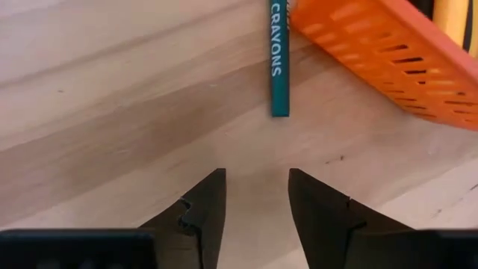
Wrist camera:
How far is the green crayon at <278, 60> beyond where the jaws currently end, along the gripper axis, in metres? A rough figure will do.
About 0.02 metres.
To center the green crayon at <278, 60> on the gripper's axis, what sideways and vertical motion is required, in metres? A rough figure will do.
Right: 0.01 metres; up: 0.05 metres.
